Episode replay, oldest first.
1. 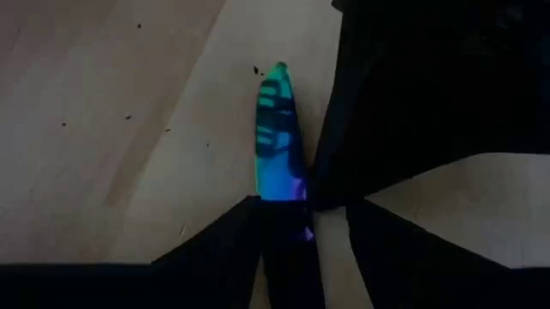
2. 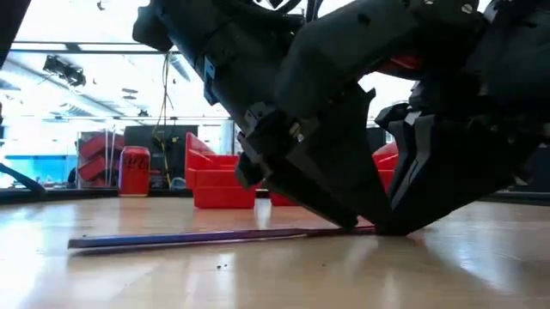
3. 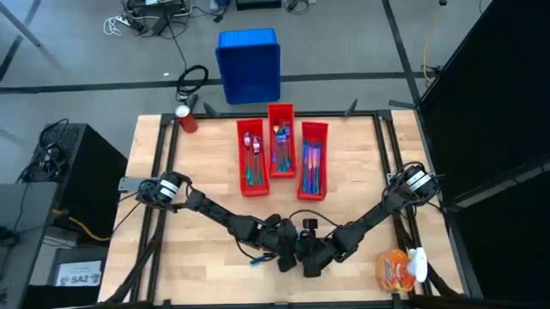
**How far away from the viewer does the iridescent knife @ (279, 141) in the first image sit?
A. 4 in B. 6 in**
A. 4 in

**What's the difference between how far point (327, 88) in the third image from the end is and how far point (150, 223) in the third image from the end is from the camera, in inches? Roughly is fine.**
1 in

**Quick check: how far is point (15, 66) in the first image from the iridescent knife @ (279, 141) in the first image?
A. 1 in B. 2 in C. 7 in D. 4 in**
D. 4 in

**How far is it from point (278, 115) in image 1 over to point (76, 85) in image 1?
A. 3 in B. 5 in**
A. 3 in

